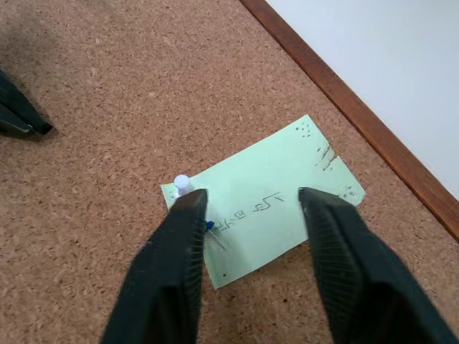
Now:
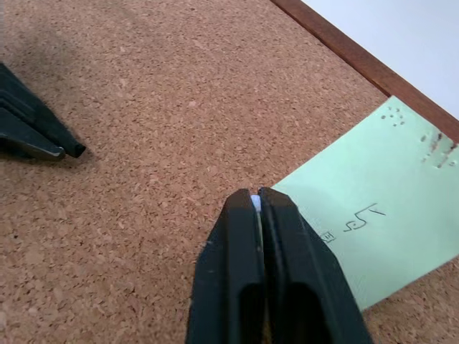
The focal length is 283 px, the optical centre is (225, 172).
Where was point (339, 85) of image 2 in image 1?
[287, 87]
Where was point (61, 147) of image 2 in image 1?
[30, 125]
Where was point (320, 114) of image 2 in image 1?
[263, 111]
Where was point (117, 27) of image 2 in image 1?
[95, 20]
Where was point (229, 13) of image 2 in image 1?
[201, 13]
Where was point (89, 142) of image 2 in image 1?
[57, 121]
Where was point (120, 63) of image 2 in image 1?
[93, 53]
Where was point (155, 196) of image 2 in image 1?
[107, 169]
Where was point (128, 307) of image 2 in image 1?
[71, 253]
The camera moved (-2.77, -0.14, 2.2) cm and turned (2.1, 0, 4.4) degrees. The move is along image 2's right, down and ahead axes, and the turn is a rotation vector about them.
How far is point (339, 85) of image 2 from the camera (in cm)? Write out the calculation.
In image 1: (287, 87)
Lens distortion: small
Corrected for the turn = (287, 87) rotated by (-2.1, 0, -4.4) degrees = (280, 94)
Shift in x = 280 - 339 = -59 px
Pixels from centre = 280 - 225 = 55 px
Depth = (focal length * move right - pixels from centre * move ahead) / shift = (283 * (-2.77) - 55 * 2.2) / (-59) = (-783.91 - 121) / (-59) = -904.91 / (-59) = 15.3 cm
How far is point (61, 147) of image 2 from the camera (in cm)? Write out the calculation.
In image 1: (30, 125)
Lens distortion: small
Corrected for the turn = (30, 125) rotated by (-2.1, 0, -4.4) degrees = (28, 151)
Shift in x = 28 - 61 = -33 px
Pixels from centre = 28 - 225 = -197 px
Depth = (focal length * move right - pixels from centre * move ahead) / shift = (283 * (-2.77) - (-197) * 2.2) / (-33) = (-783.91 - (-433.4)) / (-33) = -350.51 / (-33) = 10.6 cm
